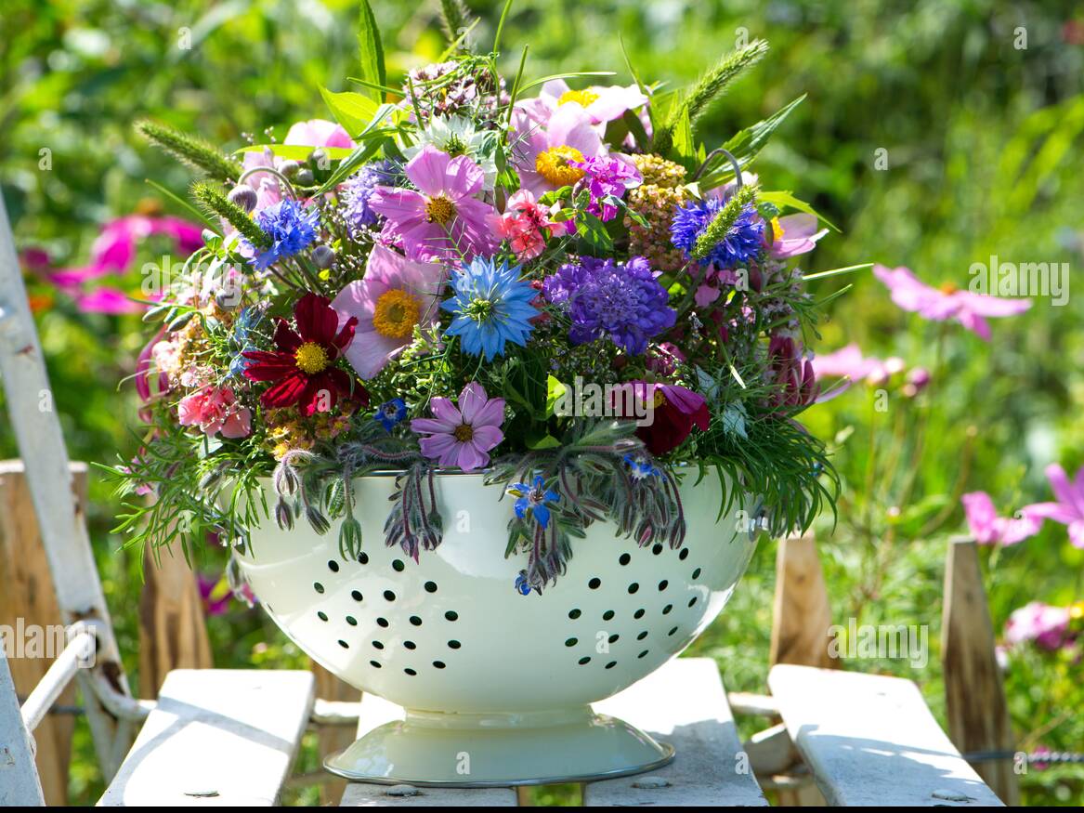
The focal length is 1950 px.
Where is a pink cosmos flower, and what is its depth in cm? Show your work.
Position in the image: (946, 301)
Edges: (873, 273), (1025, 310)
Size in the image = √((1025 - 873)² + (310 - 273)²) = 156 px
Physical size ≈ 9.1 cm
Distance from the camera = focal length × physical size / size in the image = 1950 × 9.1 / 156 = 113.8 cm
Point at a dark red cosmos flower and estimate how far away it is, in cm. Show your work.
Position in the image: (306, 360)
Edges: (288, 406), (329, 306)
Size in the image = √((329 - 288)² + (406 - 306)²) = 108 px
Physical size ≈ 4.3 cm
Distance from the camera = focal length × physical size / size in the image = 1950 × 4.3 / 108 = 77.6 cm
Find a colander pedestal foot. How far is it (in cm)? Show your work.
Position in the image: (500, 751)
Edges: (324, 763), (669, 745)
Size in the image = √((669 - 324)² + (763 - 745)²) = 345 px
Physical size ≈ 15.1 cm
Distance from the camera = focal length × physical size / size in the image = 1950 × 15.1 / 345 = 85.3 cm
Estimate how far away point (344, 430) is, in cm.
77.6
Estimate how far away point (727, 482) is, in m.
0.829
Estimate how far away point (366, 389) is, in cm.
78.9
